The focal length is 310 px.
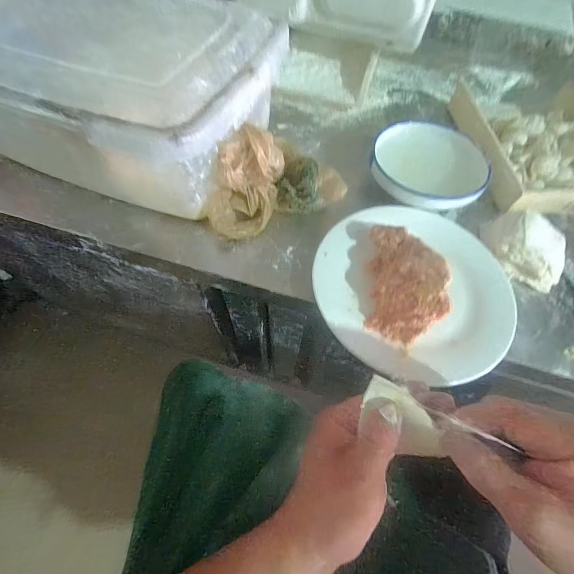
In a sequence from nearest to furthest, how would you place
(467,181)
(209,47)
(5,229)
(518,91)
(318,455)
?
(318,455), (209,47), (467,181), (5,229), (518,91)

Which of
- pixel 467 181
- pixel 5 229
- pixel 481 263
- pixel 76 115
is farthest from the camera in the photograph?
pixel 5 229

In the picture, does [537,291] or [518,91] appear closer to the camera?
[537,291]

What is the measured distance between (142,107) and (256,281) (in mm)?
209

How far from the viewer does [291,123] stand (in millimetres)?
526

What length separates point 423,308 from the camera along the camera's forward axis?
315 millimetres

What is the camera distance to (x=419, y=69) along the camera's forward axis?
61.2cm

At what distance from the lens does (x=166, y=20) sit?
1.182 feet

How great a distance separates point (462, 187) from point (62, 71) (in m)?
0.508

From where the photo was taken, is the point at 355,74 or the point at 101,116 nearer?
the point at 101,116

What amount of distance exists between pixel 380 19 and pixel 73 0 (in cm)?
41.2

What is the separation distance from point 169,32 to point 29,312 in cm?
56.1

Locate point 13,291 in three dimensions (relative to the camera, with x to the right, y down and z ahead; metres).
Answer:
(-0.502, 0.009, 0.570)

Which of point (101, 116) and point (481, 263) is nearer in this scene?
point (101, 116)

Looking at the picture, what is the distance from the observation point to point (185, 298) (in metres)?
0.554

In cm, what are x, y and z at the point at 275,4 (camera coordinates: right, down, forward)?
(-1.8, -42.9, 47.0)

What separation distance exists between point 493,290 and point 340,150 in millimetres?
306

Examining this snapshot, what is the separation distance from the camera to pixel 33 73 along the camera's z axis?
30.3cm

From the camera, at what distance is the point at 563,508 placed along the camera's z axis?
178mm

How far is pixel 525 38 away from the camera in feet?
1.591

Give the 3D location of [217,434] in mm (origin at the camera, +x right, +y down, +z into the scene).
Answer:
(-117, 248, 530)

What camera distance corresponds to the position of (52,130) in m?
0.340

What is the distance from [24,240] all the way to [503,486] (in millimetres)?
725
